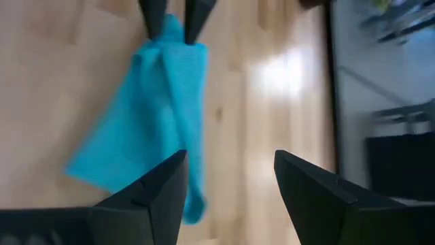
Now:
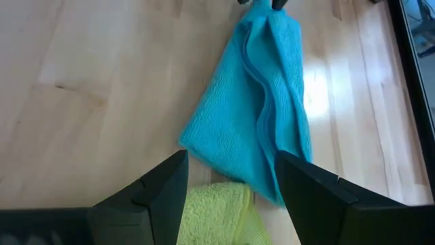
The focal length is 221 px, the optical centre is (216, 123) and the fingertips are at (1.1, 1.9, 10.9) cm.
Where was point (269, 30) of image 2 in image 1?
[162, 62]
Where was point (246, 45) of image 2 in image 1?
[139, 77]
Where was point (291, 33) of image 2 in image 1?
[190, 62]
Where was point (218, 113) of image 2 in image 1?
[111, 143]
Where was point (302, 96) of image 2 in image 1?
[197, 127]
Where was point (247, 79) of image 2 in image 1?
[143, 108]
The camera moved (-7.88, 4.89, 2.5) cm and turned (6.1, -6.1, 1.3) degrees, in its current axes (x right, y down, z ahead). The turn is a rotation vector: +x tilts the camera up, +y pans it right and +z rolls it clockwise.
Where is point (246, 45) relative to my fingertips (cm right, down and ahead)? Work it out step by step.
Same point in image 1: (139, 77)
Lens distortion: small
With the camera's turn undone = (139, 77) rotated by (-6.1, 6.1, -1.3) degrees = (165, 104)
Shift in x = 165 - 246 = -81 px
Pixels from centre = 165 - 216 = -51 px
Depth = (focal length * move right - pixels from centre * move ahead) / shift = (221 * (-7.88) - (-51) * 2.5) / (-81) = (-1741.48 - (-127.5)) / (-81) = -1613.98 / (-81) = 19.9 cm
Right of the camera = (x - centre x) * depth / focal length = (246 - 216) * 19.9 / 221 = 2.7 cm
Down from the camera = (y - centre y) * depth / focal length = (45 - 123) * 19.9 / 221 = -7.0 cm
From the fingertips = (right, down, depth) - fingertips = (2.7, -7.0, 19.9) - (1.1, 1.9, 10.9) = (1.6, -8.9, 9.0) cm
Between the fingers? no
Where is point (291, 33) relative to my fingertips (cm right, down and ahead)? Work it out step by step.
Same point in image 1: (190, 62)
Lens distortion: small
With the camera's turn undone = (190, 62) rotated by (-6.1, 6.1, -1.3) degrees = (213, 87)
Shift in x = 213 - 291 = -78 px
Pixels from centre = 213 - 216 = -3 px
Depth = (focal length * move right - pixels from centre * move ahead) / shift = (221 * (-7.88) - (-3) * 2.5) / (-78) = (-1741.48 - (-7.5)) / (-78) = -1733.98 / (-78) = 22.2 cm
Right of the camera = (x - centre x) * depth / focal length = (291 - 216) * 22.2 / 221 = 7.5 cm
Down from the camera = (y - centre y) * depth / focal length = (33 - 123) * 22.2 / 221 = -9.0 cm
From the fingertips = (right, down, depth) - fingertips = (7.5, -9.0, 22.2) - (1.1, 1.9, 10.9) = (6.4, -10.9, 11.3) cm
Between the fingers? no
